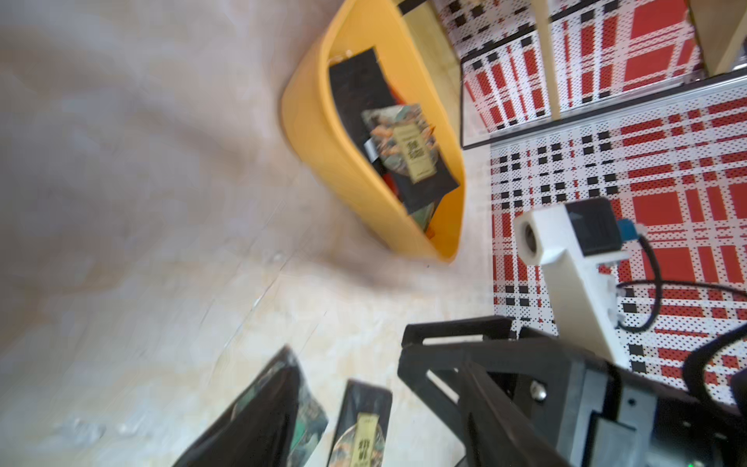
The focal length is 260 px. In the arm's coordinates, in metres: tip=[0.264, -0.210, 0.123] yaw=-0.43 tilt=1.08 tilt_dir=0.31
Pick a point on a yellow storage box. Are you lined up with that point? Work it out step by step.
Yellow storage box: pixel (367, 25)
Going straight down, the gripper lands at: (222, 337)
Offset right in the picture ≈ 0.083 m
Offset up in the picture ≈ 0.253 m
Picture right, in the arm's axes = (cos(yaw), sin(yaw)) = (cos(-0.43), sin(-0.43)) = (0.909, -0.417)
Picture up, in the arm's axes = (-sin(yaw), cos(yaw)) = (0.417, 0.909)
Move = offset right × picture right + offset up × picture up = 0.083 × (0.909, -0.417) + 0.253 × (0.417, 0.909) = (0.181, 0.195) m
Target = tip + move = (0.264, -0.210) + (0.181, 0.195) = (0.445, -0.015) m
Length of the move = √(0.181² + 0.195²) = 0.266 m
Lined up (within 0.02 m)? 0.266 ≥ 0.02, so no
